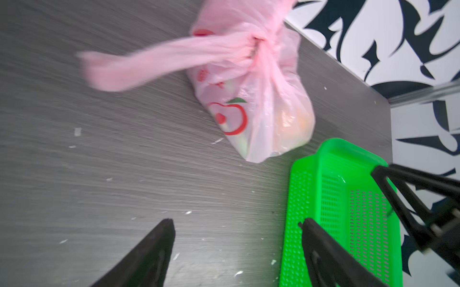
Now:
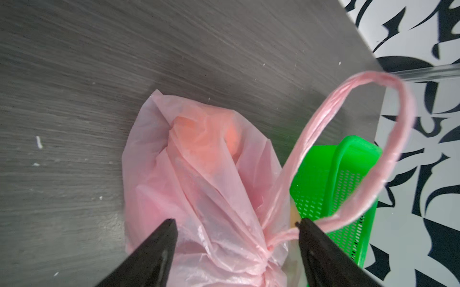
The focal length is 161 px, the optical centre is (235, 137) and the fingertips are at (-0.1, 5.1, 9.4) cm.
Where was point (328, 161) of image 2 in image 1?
[313, 163]
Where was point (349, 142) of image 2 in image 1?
[331, 143]
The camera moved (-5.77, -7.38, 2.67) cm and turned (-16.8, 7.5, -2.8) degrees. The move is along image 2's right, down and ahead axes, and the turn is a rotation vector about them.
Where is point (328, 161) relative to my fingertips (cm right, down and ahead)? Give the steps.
Match in image 1: (313, 163)
Lens distortion: small
Corrected for the turn = (313, 163) rotated by (16.8, -7.5, 2.8) degrees = (288, 118)
Disparity in y = 118 - 161 = -43 px
Pixels from centre = 118 - 137 = -19 px
Depth = (focal length · move down - pixels from centre · move ahead) / disparity = (161 · (-7.38) - (-19) · 2.67) / (-43) = (-1188.18 - (-50.73)) / (-43) = -1137.45 / (-43) = 26.5 cm
Right of the camera ≈ 15.4 cm
Down from the camera ≈ 3.7 cm
From the fingertips = (right, down, depth) - fingertips = (15.4, 3.7, 26.5) - (-0.1, 5.1, 9.4) = (15.5, -1.4, 17.1) cm
Between the fingers? no
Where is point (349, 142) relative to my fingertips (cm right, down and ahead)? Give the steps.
Match in image 1: (331, 143)
Lens distortion: small
Corrected for the turn = (331, 143) rotated by (16.8, -7.5, 2.8) degrees = (307, 100)
Disparity in x = 307 - 349 = -42 px
Pixels from centre = 307 - 235 = 72 px
Depth = (focal length · move right - pixels from centre · move ahead) / disparity = (161 · (-5.77) - 72 · 2.67) / (-42) = (-928.97 - 192.24) / (-42) = -1121.21 / (-42) = 26.7 cm
Right of the camera = (x - centre x) · depth / focal length = (349 - 235) · 26.7 / 161 = 18.9 cm
Down from the camera = (y - centre y) · depth / focal length = (142 - 137) · 26.7 / 161 = 0.8 cm
From the fingertips = (right, down, depth) - fingertips = (18.9, 0.8, 26.7) - (-0.1, 5.1, 9.4) = (19.0, -4.3, 17.3) cm
Between the fingers? no
